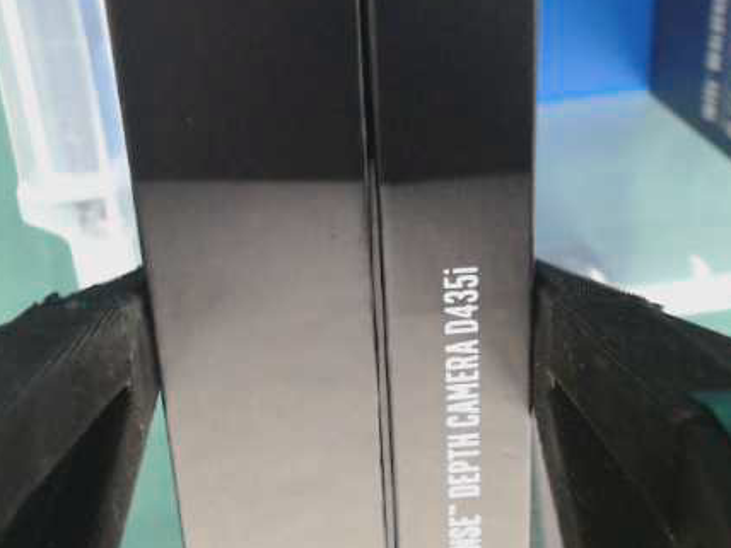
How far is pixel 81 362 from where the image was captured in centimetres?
12.4

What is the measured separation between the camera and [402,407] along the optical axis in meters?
0.16

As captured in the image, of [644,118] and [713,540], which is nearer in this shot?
[713,540]

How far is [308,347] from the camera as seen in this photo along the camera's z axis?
0.15 m

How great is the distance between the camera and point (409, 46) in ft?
0.44

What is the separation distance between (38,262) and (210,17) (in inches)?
13.52

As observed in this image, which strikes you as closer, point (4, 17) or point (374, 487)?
point (374, 487)

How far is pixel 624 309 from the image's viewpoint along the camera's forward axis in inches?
5.35

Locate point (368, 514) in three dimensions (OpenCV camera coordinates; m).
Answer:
(0.000, 0.036, 0.162)

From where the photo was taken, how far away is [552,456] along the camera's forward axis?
0.15 m

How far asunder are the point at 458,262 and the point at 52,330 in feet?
0.18

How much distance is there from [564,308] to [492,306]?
0.01 meters

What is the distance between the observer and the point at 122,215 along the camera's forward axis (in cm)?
28.1

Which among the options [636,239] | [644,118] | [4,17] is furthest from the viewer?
[644,118]

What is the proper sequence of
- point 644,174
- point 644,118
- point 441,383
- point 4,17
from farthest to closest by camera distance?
1. point 644,118
2. point 644,174
3. point 4,17
4. point 441,383

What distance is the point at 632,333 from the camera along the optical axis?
0.412 feet

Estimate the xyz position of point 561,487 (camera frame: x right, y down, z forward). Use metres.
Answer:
(0.025, 0.028, 0.143)

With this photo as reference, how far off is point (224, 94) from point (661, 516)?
7.2cm

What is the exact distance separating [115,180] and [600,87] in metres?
0.23

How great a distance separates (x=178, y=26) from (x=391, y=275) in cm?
4.3

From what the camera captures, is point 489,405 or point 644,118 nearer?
point 489,405

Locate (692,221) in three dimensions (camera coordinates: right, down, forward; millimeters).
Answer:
(104, -17, 350)

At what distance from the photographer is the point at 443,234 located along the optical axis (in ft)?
0.48
